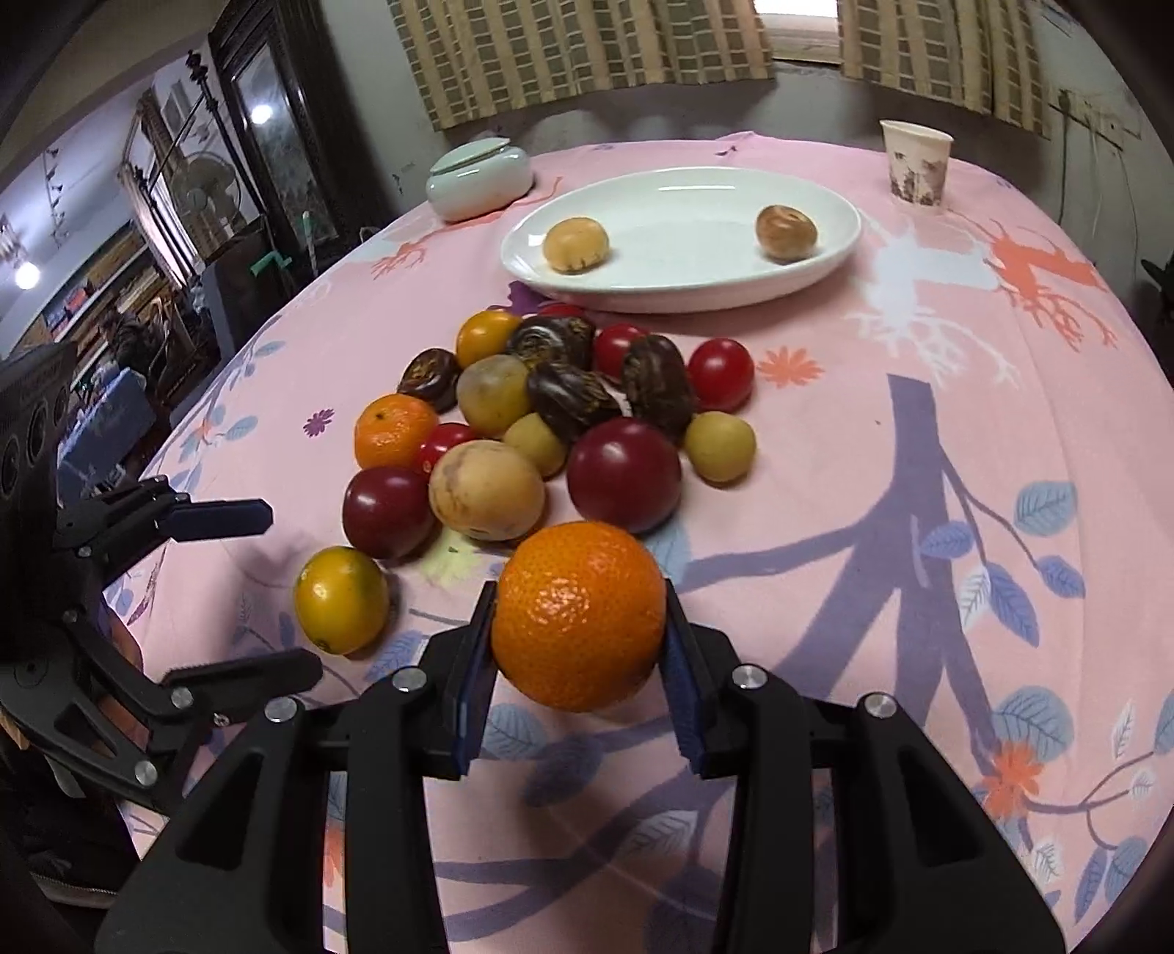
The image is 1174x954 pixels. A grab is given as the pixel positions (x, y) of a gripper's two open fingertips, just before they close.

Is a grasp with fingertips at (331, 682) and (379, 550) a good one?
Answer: No

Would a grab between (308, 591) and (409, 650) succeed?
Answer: Yes

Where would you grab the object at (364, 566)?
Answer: [[290, 618], [440, 595]]

